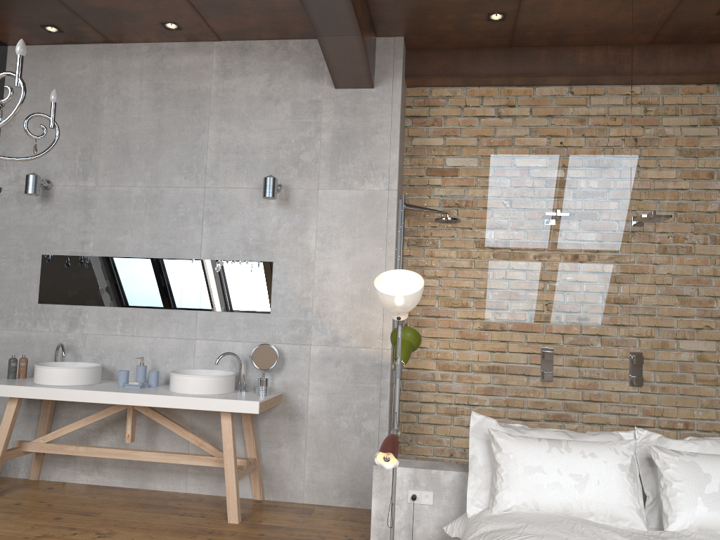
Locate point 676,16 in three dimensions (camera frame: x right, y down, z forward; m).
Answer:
(1.85, -1.49, 3.66)

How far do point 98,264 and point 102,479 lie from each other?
1.59 m

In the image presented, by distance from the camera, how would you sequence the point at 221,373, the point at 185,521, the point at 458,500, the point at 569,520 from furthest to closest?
the point at 221,373
the point at 185,521
the point at 458,500
the point at 569,520

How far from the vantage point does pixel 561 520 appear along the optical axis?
2.82 metres

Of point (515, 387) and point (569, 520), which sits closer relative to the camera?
point (569, 520)

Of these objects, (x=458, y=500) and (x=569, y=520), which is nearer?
(x=569, y=520)

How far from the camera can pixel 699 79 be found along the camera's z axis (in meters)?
3.61

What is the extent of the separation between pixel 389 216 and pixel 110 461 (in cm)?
278

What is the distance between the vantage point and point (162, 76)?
4785mm

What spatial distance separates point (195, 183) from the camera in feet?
15.3

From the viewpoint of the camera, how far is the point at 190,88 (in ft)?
15.6

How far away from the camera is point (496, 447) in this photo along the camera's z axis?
3.14m

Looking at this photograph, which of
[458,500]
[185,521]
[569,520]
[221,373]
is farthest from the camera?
[221,373]

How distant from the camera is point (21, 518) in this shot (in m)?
3.82

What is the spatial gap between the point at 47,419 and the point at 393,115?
3343 millimetres

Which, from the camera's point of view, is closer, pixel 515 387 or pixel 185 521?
pixel 515 387

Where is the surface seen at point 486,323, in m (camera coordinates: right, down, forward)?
(0.74, 0.31, 3.67)

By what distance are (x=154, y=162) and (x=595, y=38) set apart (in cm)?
319

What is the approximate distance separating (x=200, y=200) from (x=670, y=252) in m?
3.19

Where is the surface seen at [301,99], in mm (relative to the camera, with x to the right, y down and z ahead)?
(-429, -1260, 4609)

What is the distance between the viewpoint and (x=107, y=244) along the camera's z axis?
4737 mm

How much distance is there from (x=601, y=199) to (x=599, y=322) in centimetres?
71

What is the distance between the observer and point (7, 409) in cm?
424
